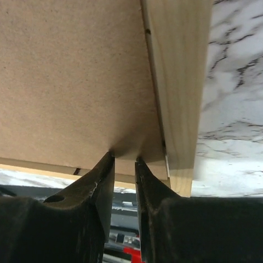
Let me check the distance from the spot at pixel (44, 35) to the backing board at pixel (51, 71). (Unit: centimeters) Answer: 2.0
Let me check the distance from the spot at pixel (49, 157) to the spot at pixel (183, 204). (Unit: centimeters) Answer: 18.3
Let me check the distance from the spot at pixel (220, 108) to the spot at pixel (149, 206). (Unit: centimeters) Answer: 5.9
Let me check the distance from the spot at pixel (252, 85) to the spot at pixel (21, 24). (Unit: centimeters) Answer: 9.3
distance from camera to the backing board at pixel (51, 71)? (Unit: centimeters) Answer: 10.1
Is it the case that the spot at pixel (49, 157) lies farther from the camera than the spot at pixel (21, 24)? (Y/N) Answer: Y.
So how far away from us is the spot at pixel (149, 206) in this picture? (Unit: centimeters) Answer: 6.7
Check whether the spot at pixel (220, 108) lies at a greater depth than the spot at pixel (183, 204). (Y/N) Answer: Y.
